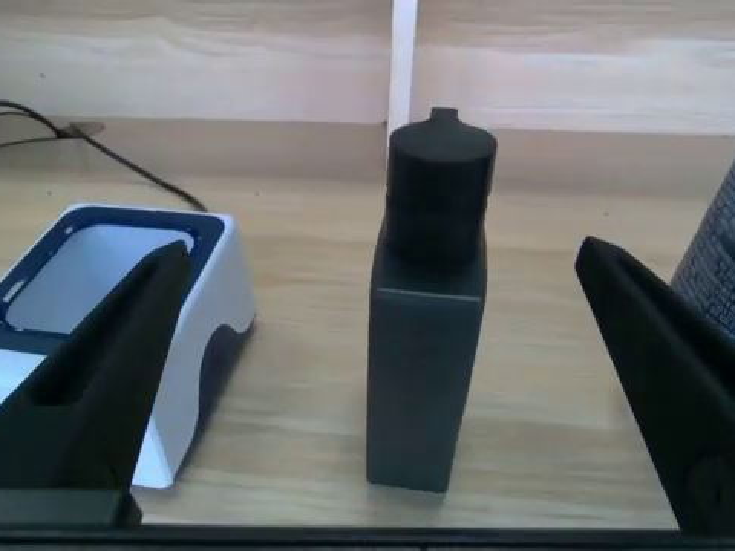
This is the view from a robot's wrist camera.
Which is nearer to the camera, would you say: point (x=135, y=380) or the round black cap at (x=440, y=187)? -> That would be point (x=135, y=380).
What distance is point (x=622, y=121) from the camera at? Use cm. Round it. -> It's about 51 centimetres away.
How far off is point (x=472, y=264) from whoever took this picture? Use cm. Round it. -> The depth is 15 centimetres.
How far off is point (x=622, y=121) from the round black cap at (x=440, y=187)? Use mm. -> My estimate is 462 millimetres.
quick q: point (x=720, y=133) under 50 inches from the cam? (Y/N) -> Y
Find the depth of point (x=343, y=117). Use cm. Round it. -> I'd estimate 53 centimetres.
